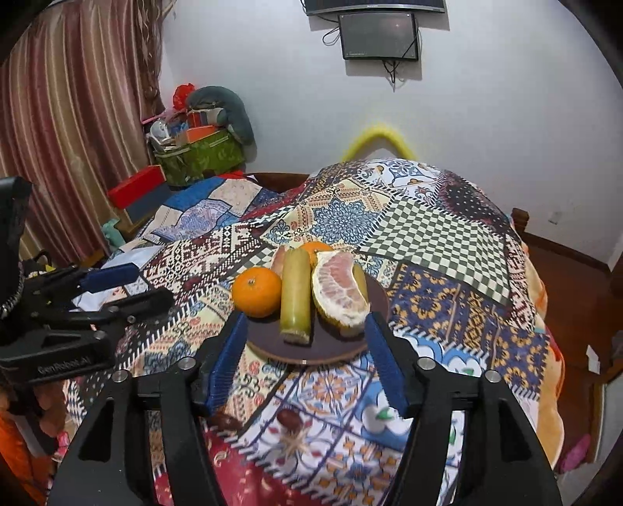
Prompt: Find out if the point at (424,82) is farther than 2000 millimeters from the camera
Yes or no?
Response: No

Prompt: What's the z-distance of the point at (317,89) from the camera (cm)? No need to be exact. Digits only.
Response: 115

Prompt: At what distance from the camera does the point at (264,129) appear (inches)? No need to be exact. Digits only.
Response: 57

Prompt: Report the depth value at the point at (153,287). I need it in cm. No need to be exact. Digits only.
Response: 37

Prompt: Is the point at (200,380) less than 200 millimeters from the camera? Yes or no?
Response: Yes

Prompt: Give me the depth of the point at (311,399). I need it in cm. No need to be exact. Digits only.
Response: 21

